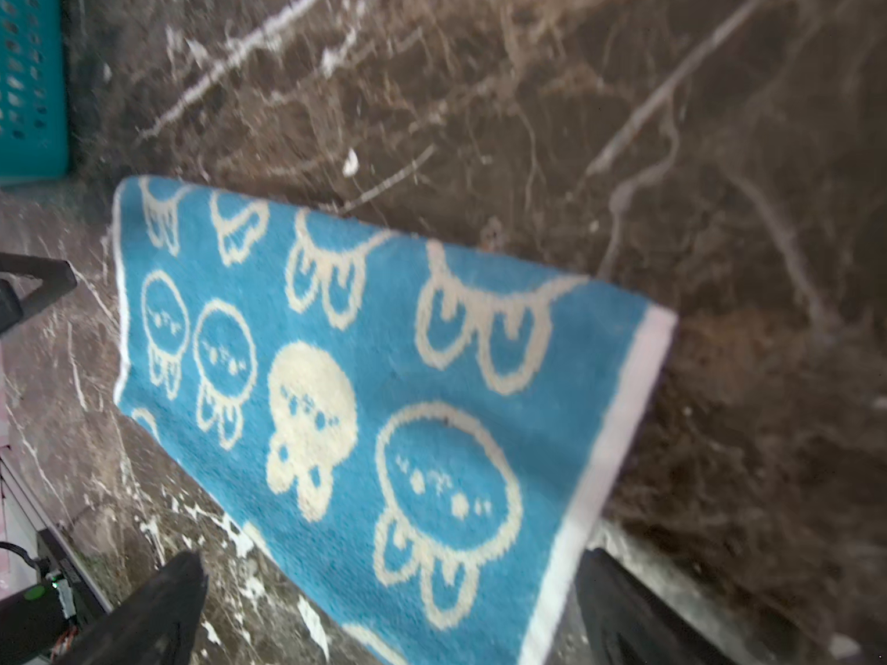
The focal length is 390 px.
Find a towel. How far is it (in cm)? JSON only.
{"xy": [377, 410], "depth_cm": 13.7}
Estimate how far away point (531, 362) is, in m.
0.10
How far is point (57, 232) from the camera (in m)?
0.35
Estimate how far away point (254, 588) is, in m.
0.22
